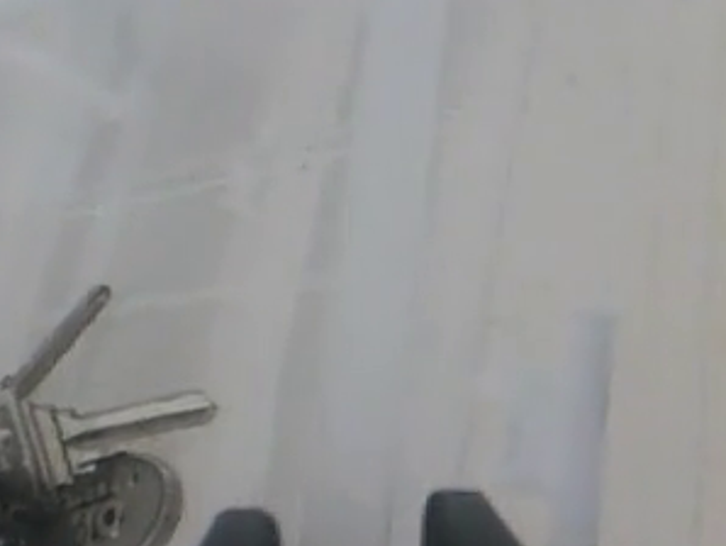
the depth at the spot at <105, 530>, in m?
The depth is 0.228 meters.
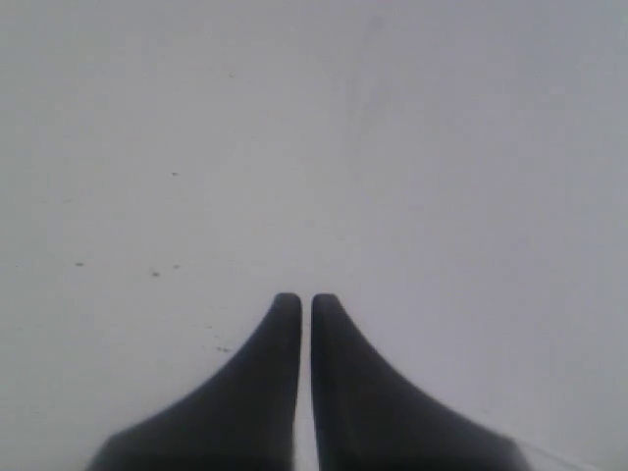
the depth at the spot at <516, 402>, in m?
The depth is 0.745 meters.
